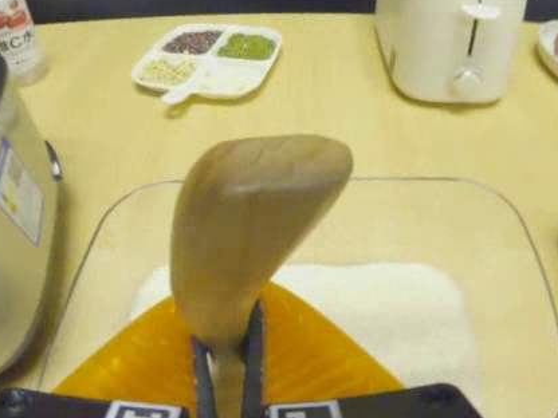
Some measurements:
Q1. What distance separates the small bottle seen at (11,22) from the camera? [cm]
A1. roughly 38.7 cm

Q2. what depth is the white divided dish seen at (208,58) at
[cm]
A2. roughly 47.8 cm

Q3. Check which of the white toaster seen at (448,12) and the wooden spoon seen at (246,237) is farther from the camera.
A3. the white toaster

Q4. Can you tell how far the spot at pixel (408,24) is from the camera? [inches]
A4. roughly 14.3 in

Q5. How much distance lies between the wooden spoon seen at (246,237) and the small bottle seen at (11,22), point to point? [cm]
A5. roughly 49.0 cm

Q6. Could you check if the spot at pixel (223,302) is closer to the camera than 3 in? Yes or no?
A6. no

